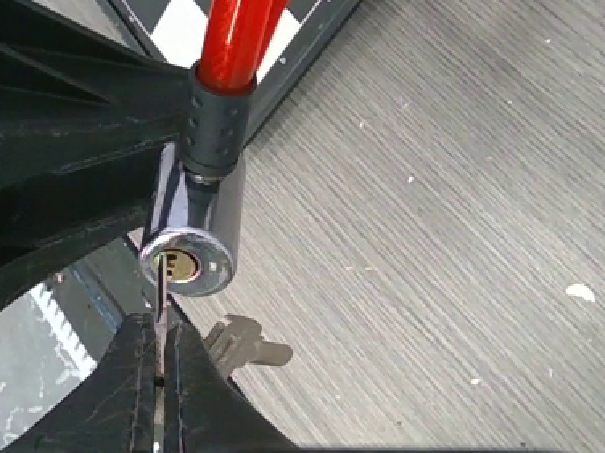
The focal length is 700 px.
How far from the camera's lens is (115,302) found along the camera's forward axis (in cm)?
47.5

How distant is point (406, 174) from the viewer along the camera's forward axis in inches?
12.92

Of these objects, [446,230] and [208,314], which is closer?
[446,230]

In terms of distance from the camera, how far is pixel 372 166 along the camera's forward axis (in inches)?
13.29

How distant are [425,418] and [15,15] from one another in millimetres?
261

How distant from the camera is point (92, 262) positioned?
0.483 m

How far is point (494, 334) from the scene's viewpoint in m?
0.319

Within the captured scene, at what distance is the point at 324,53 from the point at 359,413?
0.601 ft

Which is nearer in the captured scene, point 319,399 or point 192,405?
point 192,405

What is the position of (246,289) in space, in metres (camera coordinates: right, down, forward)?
(-0.033, 0.037, 0.400)

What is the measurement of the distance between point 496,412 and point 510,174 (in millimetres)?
106

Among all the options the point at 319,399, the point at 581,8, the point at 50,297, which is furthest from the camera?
the point at 50,297

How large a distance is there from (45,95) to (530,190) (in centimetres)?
19.9

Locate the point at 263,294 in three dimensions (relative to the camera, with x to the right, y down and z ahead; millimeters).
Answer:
(-23, 39, 393)

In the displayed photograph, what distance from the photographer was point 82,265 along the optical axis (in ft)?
1.607

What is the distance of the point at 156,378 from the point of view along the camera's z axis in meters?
0.103

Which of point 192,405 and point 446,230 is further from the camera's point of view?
point 446,230

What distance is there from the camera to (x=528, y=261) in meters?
0.304

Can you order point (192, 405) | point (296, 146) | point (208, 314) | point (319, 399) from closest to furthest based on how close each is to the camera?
point (192, 405) → point (296, 146) → point (319, 399) → point (208, 314)

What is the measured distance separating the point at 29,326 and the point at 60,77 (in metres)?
0.424

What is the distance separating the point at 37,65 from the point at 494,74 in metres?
0.190

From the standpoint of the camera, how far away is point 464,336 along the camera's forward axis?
1.072ft

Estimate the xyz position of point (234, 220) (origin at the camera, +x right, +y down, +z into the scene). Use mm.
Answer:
(-18, -1, 174)
